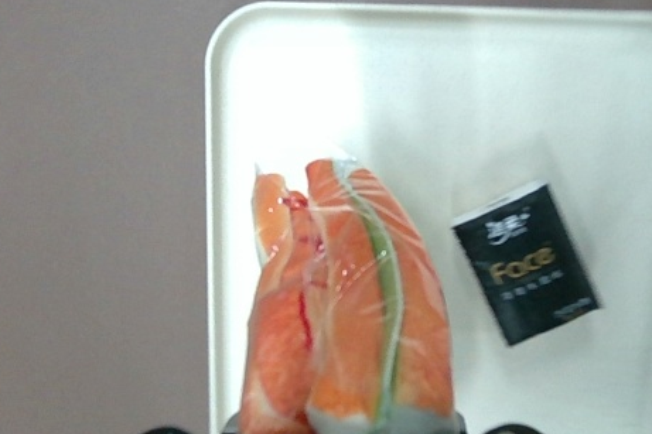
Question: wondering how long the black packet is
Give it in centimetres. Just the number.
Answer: 7.4

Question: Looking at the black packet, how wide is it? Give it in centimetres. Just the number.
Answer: 5.1

